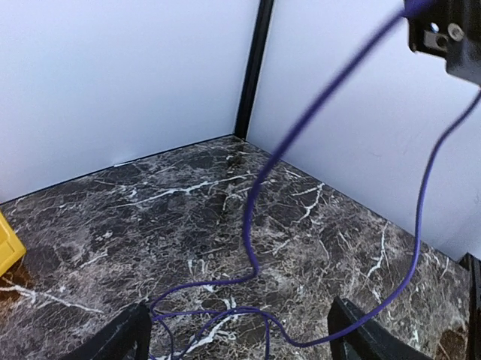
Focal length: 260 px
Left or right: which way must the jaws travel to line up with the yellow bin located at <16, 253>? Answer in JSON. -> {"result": "left"}
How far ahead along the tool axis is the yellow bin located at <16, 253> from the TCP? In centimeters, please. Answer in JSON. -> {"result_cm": 10.8}
